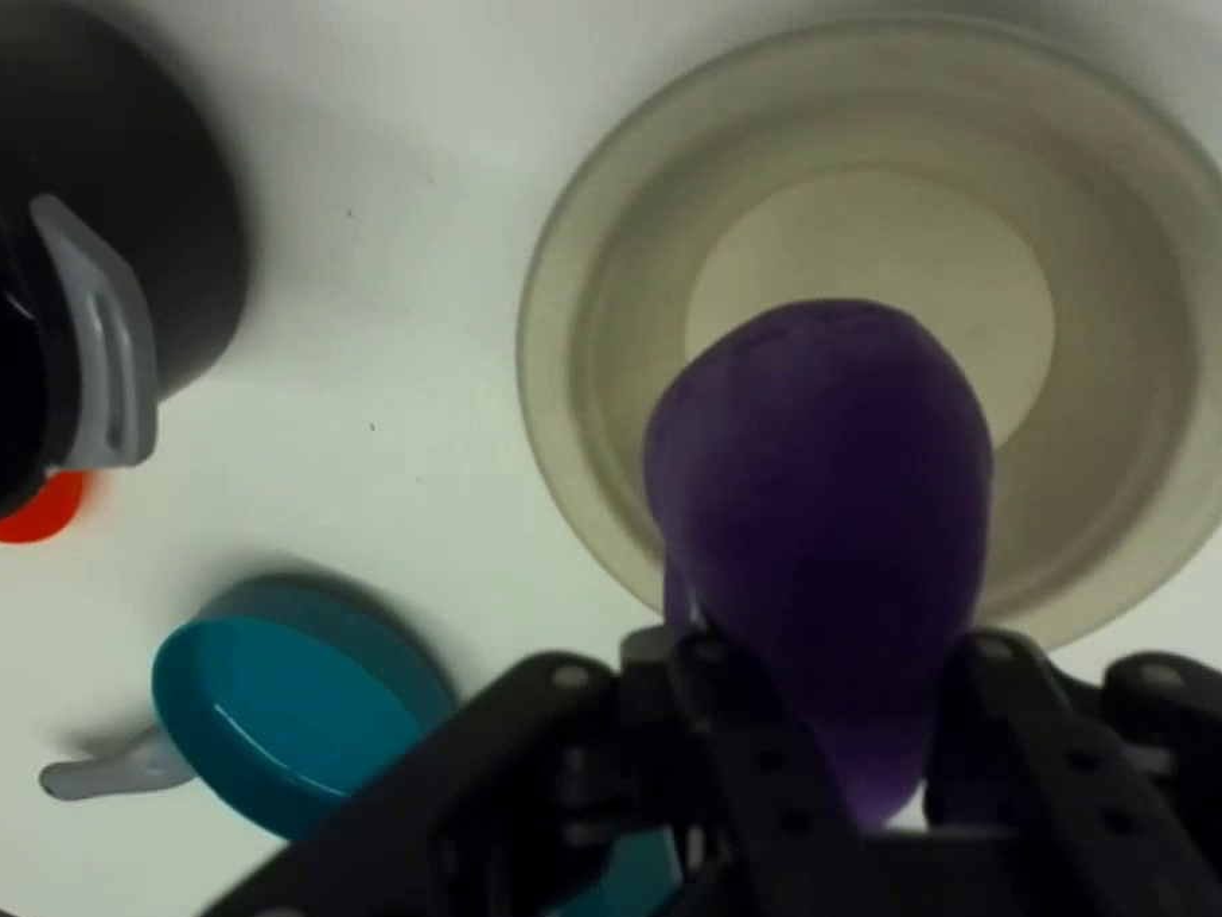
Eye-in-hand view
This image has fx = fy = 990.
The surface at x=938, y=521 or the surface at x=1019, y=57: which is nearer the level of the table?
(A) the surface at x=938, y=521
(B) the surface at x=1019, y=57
B

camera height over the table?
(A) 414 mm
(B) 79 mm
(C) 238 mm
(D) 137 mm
C

